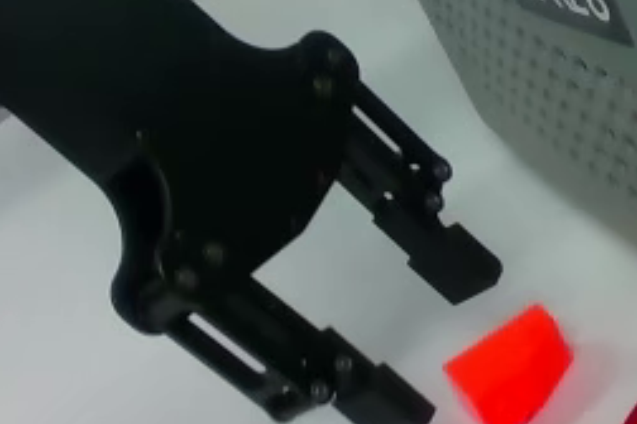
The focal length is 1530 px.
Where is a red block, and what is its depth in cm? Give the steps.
Location: (506, 377)
Edges: (492, 335), (541, 408)
Apparent size = sqrt((541 - 492)^2 + (408 - 335)^2) = 88 px
Real size: about 2.3 cm
Depth = focal length * real size / apparent size = 1530 * 2.3 / 88 = 40.0 cm
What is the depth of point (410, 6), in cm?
64.4
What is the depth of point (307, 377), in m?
0.378
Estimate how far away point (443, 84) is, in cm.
57.6
